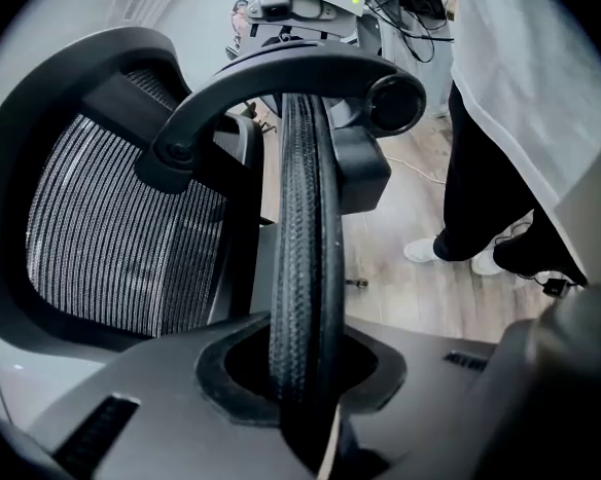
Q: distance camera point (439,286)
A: Roughly 55.3 centimetres
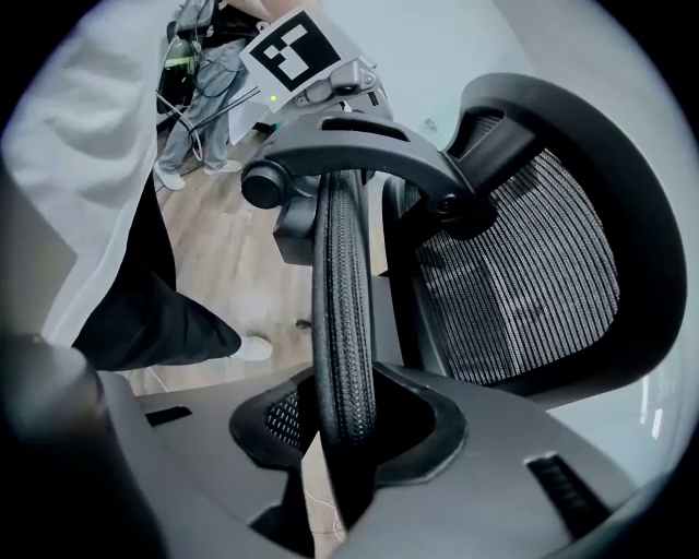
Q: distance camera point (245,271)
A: Roughly 77.5 centimetres
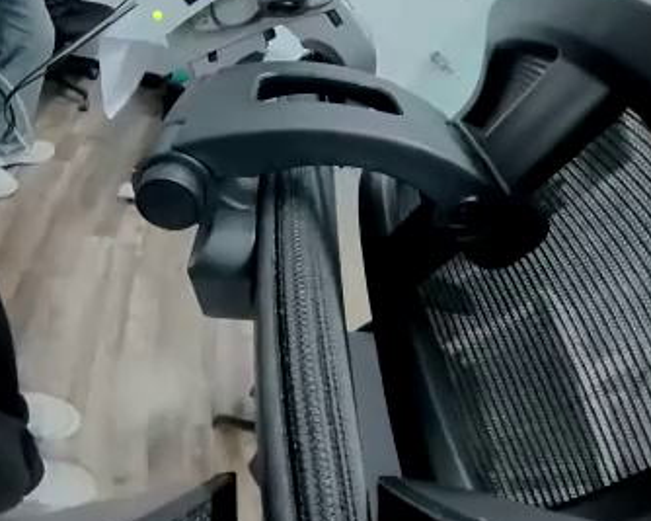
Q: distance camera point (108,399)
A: Roughly 60.5 centimetres
